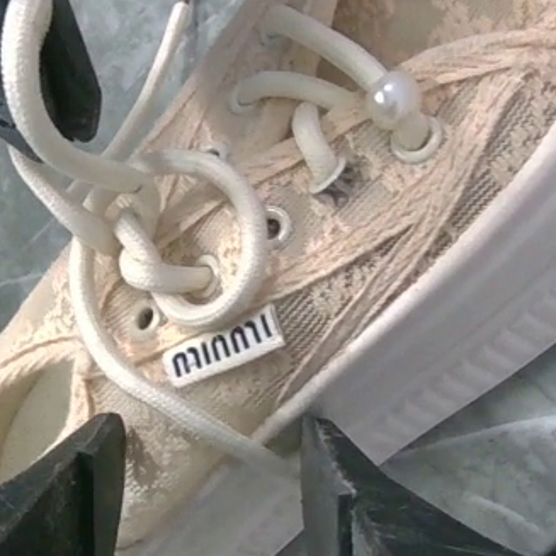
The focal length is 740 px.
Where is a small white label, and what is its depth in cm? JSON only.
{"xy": [225, 347], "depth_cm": 13.7}
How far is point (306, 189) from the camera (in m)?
0.137
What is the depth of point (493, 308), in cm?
13.5
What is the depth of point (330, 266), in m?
0.132
